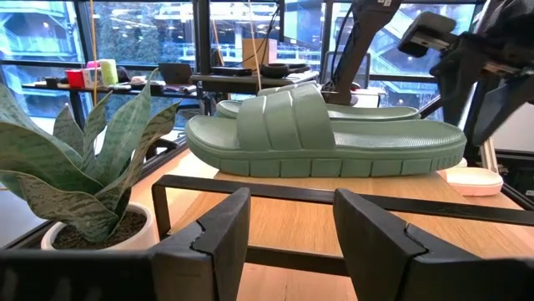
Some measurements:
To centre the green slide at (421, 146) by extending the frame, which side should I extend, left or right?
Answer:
right
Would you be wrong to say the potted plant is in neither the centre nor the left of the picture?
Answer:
yes
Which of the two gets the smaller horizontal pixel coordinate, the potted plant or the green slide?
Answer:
the potted plant
